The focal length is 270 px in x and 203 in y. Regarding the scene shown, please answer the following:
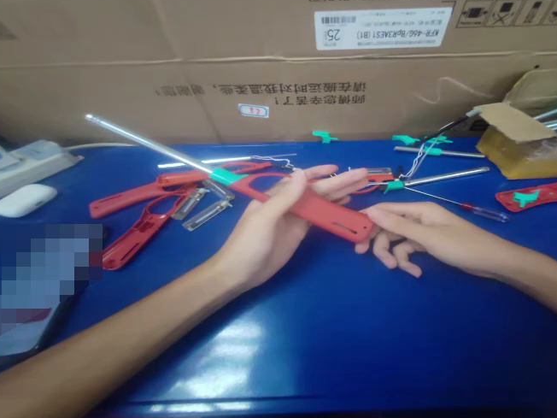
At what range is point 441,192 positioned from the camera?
1.067 feet

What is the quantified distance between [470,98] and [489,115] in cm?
6.8

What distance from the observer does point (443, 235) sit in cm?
22.3

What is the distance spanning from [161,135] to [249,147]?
0.477ft

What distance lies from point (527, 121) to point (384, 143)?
0.194 metres

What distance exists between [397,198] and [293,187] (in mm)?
175

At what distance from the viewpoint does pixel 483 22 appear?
22.1 cm

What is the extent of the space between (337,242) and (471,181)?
0.227m

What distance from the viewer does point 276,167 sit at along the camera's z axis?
1.336 feet

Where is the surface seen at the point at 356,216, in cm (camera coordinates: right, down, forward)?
(7.2, 0.9, 25.0)

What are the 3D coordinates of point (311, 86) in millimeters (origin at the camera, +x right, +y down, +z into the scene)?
(41, -216, 335)

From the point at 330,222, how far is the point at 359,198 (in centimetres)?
11.6

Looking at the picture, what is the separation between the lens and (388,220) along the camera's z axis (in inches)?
9.46

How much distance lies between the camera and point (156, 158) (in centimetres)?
49.5

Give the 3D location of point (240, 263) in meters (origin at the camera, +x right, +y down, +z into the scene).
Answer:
(-0.027, 0.054, 0.232)

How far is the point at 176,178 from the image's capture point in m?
0.400

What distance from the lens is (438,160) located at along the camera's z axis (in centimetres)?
36.5

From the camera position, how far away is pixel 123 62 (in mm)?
340
